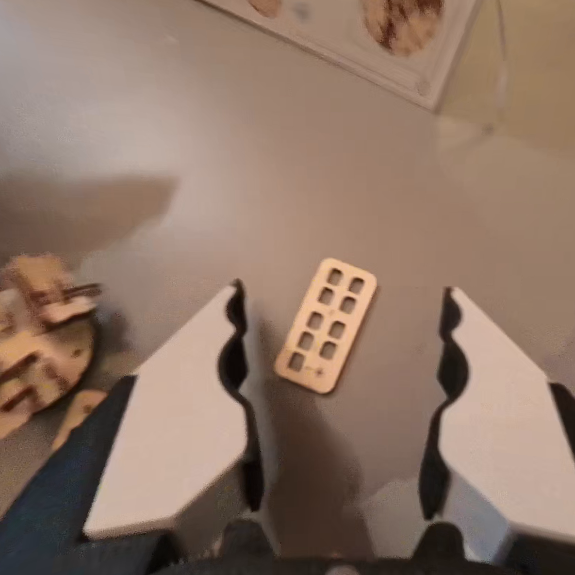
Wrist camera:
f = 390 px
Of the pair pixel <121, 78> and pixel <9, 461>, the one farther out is pixel <121, 78>.
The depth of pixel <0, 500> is 15.7 cm.
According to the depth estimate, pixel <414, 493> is 13.5 cm from the camera.
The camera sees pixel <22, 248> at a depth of 19.2 cm.
